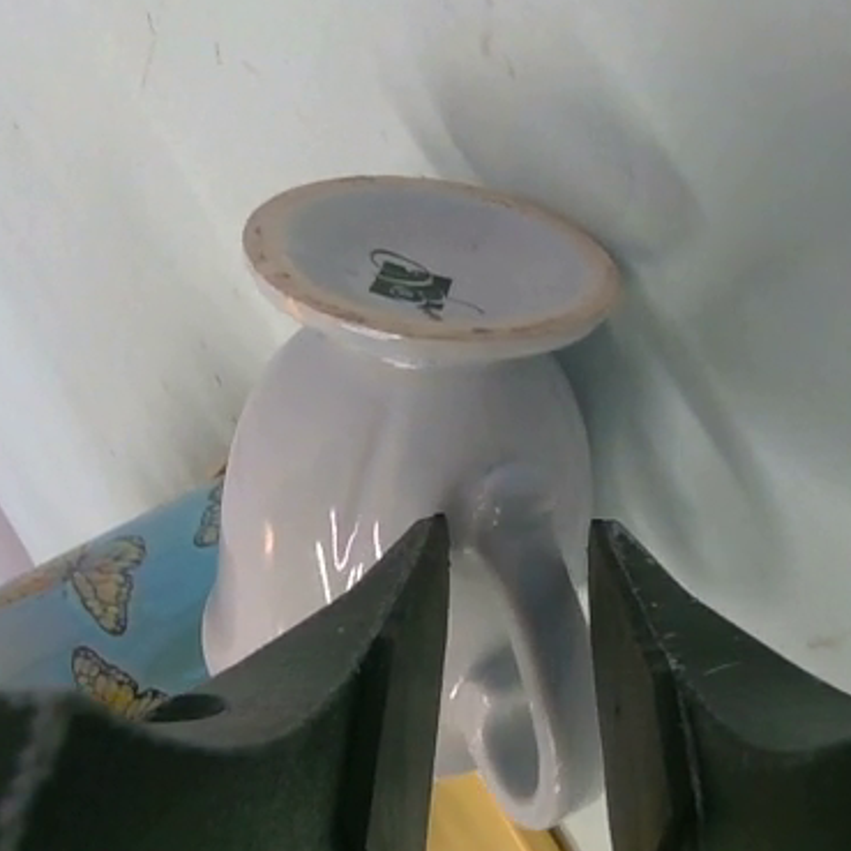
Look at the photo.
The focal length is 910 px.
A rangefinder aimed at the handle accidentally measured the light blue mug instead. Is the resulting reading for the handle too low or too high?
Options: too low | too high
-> too high
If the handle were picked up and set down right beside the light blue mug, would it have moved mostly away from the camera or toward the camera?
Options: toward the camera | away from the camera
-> away from the camera
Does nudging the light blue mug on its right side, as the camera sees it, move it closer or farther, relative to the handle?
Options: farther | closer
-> farther
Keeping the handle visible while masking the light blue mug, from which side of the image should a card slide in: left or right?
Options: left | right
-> left
